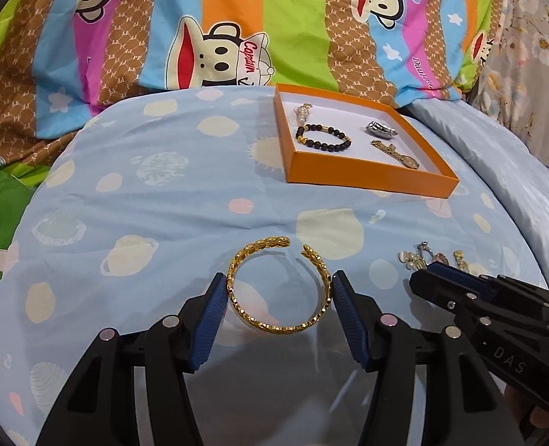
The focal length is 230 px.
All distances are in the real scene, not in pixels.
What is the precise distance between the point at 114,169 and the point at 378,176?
0.255 meters

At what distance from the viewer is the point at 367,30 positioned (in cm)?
40.4

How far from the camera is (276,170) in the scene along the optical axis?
20.9 centimetres

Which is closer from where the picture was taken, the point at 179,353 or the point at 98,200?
the point at 179,353

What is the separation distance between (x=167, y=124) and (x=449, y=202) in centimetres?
35.8

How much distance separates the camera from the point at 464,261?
16.4 centimetres

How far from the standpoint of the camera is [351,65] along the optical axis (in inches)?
16.59

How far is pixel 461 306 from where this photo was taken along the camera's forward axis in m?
0.092

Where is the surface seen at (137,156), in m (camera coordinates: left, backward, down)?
(0.139, -0.199, -0.066)

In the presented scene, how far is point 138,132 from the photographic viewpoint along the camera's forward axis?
0.226 metres

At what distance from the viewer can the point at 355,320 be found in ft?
0.266

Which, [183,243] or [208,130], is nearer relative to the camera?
[183,243]

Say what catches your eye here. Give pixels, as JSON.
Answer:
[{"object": "gold bangle", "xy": [279, 285]}]

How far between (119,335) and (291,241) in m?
0.122

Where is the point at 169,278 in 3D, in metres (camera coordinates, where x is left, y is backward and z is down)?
(0.065, -0.130, 0.035)

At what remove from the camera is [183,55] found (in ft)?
1.090

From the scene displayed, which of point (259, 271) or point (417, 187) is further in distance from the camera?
point (417, 187)

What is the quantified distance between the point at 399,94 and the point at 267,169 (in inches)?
17.23
